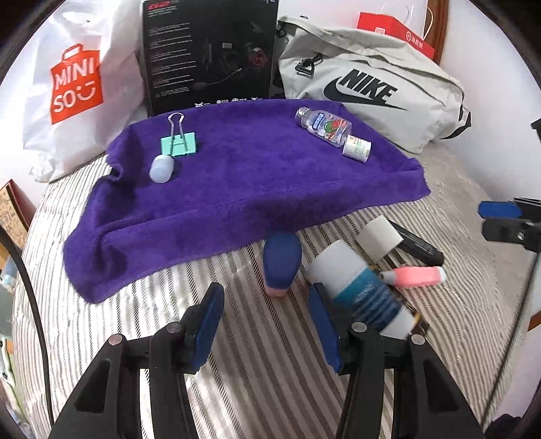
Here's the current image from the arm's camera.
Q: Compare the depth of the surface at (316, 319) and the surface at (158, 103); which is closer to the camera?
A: the surface at (316, 319)
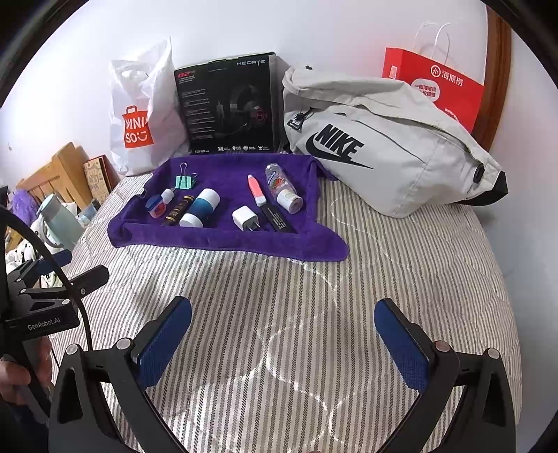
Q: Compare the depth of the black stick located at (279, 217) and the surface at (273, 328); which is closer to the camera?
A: the surface at (273, 328)
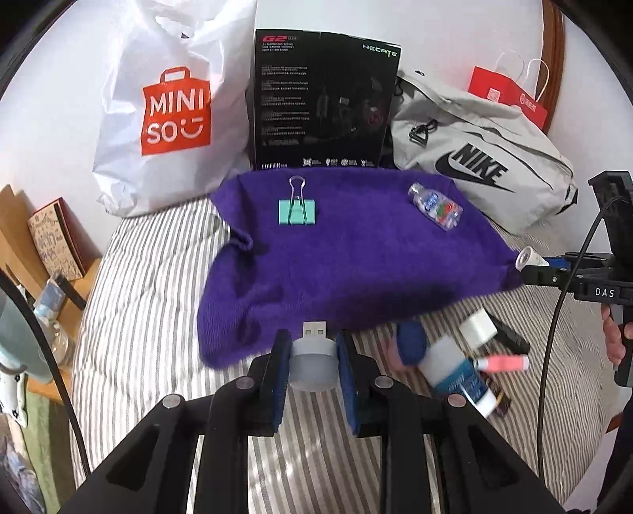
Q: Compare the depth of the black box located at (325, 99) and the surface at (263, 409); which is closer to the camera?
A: the surface at (263, 409)
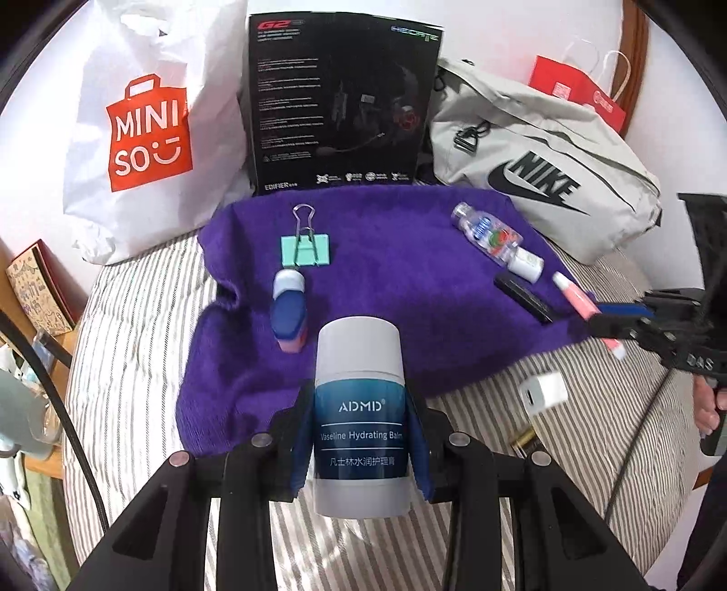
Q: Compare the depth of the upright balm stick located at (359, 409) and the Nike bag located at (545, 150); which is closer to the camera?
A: the upright balm stick
